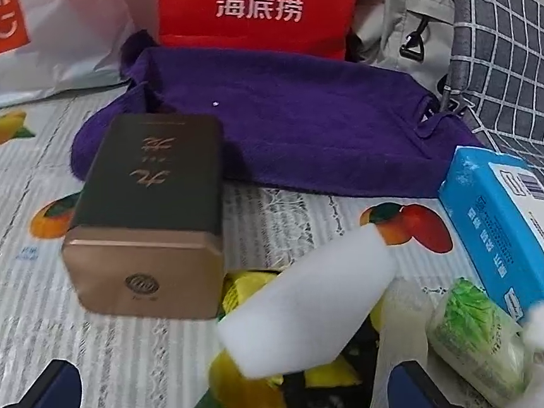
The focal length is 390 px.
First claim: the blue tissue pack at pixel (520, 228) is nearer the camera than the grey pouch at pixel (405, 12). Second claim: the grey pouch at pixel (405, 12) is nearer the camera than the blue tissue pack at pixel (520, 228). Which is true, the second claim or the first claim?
the first claim
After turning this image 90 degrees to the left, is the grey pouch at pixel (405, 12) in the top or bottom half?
top
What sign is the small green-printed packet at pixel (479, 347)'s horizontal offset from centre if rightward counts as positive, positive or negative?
positive
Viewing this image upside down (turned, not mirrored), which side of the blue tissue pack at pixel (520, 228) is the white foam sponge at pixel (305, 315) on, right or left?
right
